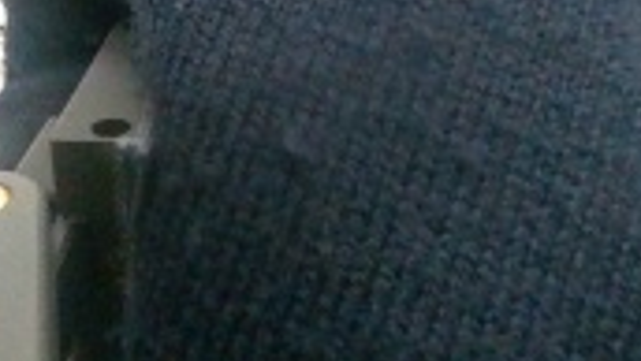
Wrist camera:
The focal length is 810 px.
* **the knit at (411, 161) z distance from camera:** 7.6 centimeters
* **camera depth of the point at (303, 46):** 7.8 centimeters
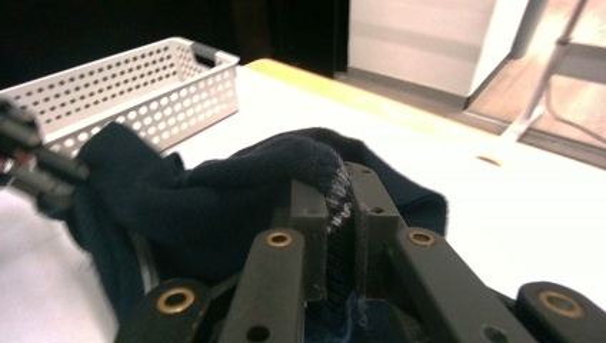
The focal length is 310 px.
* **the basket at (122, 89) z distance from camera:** 54.9 centimeters
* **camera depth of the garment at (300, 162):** 10.0 centimeters
